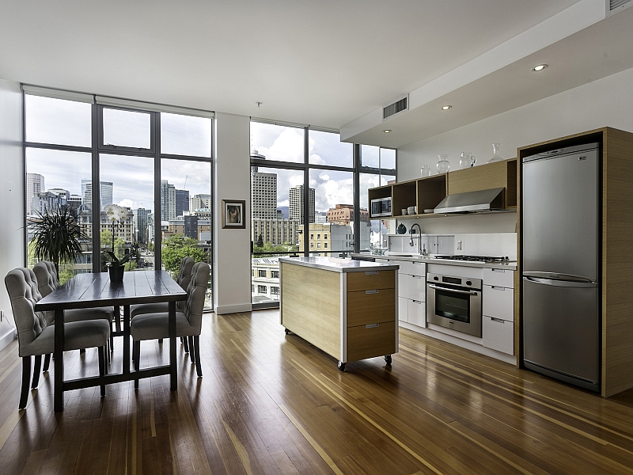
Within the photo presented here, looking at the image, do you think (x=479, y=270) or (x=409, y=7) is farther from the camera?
(x=479, y=270)

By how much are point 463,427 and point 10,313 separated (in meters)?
4.90

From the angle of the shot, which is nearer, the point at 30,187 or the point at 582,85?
the point at 582,85

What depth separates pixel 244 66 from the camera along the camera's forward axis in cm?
406

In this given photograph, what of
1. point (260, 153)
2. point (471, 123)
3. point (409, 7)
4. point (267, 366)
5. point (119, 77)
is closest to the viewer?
point (409, 7)

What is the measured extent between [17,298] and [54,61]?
2686mm

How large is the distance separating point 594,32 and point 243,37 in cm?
279

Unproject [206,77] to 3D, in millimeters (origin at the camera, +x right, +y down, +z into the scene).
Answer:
(-1250, -1815, 4369)

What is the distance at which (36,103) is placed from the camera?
4917 millimetres

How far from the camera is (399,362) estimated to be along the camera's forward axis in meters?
3.65

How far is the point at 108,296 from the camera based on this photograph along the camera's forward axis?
2.76m

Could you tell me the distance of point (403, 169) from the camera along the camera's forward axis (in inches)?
261

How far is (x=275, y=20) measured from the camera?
10.4 feet

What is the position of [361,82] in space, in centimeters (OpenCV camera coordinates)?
(53, -179, 447)

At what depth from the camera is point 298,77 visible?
4.34 m

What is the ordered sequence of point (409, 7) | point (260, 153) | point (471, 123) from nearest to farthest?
point (409, 7) → point (471, 123) → point (260, 153)

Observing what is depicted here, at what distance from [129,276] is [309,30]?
3.04m

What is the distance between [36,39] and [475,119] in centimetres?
487

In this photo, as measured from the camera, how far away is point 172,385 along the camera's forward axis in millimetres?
2950

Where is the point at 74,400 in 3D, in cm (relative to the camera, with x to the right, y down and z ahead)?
(-175, 118, 280)

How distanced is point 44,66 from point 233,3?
254 centimetres

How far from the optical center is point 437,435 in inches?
90.2

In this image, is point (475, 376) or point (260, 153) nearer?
point (475, 376)
